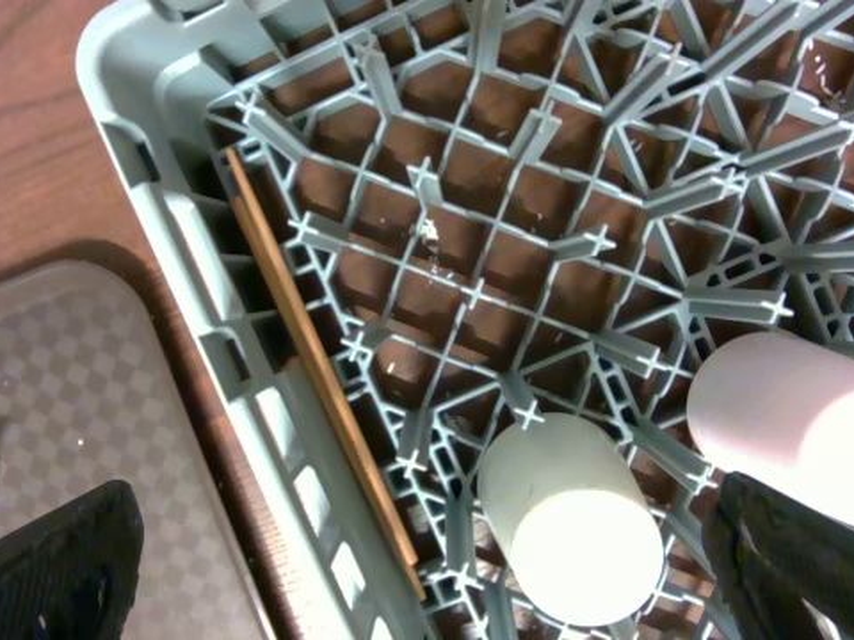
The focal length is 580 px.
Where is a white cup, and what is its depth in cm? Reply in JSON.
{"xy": [559, 495], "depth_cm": 22.1}
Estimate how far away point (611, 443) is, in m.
0.282
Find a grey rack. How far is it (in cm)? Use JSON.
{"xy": [829, 267], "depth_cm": 27.0}
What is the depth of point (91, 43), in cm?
23.2
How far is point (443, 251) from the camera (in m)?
0.324
